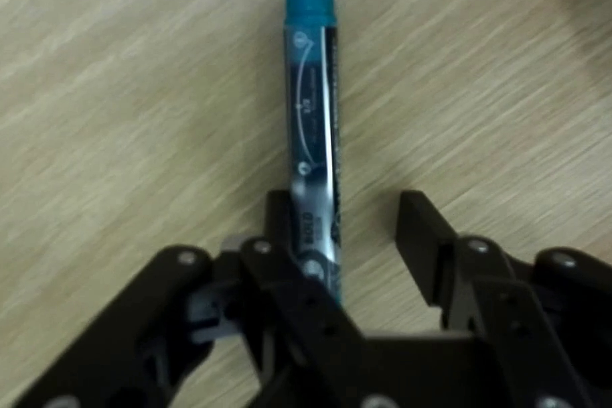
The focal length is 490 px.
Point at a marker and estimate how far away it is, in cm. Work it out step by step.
Location: (311, 15)
Endpoints: (288, 142), (337, 141)
Apparent size = sqrt((337 - 288)^2 + (142 - 141)^2) = 49 px
Actual size: about 1.4 cm
Distance from the camera = focal length * actual size / apparent size = 490 * 1.4 / 49 = 14.0 cm
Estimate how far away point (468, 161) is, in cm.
16.0
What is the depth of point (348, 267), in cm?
17.0
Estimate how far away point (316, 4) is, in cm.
13.2
